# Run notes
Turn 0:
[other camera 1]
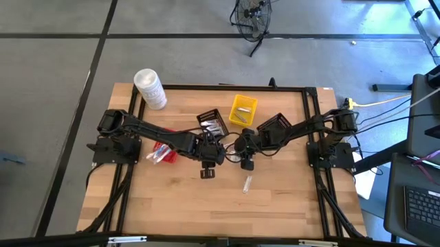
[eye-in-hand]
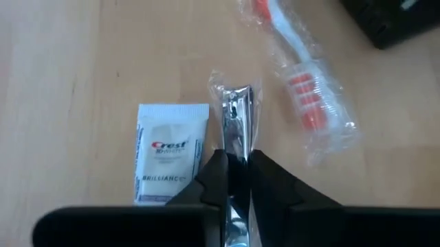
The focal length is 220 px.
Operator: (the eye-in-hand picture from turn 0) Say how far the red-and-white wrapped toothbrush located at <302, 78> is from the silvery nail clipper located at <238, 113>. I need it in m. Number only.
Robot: 0.038
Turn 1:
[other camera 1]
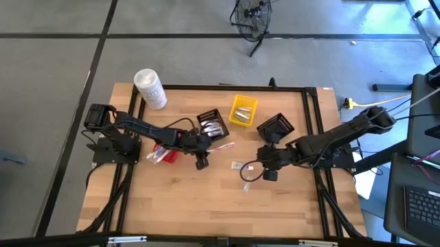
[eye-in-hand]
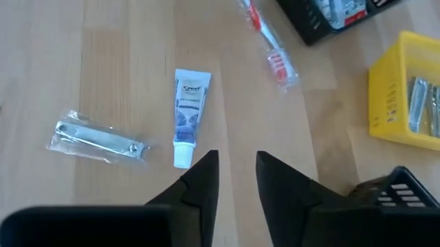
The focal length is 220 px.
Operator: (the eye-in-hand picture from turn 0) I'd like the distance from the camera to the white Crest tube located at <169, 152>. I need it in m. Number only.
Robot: 0.102
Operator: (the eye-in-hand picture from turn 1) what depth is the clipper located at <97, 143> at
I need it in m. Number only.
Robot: 0.198
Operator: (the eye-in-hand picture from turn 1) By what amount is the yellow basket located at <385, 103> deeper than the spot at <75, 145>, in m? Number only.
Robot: 0.032
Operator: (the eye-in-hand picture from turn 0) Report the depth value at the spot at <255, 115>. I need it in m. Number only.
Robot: 0.111
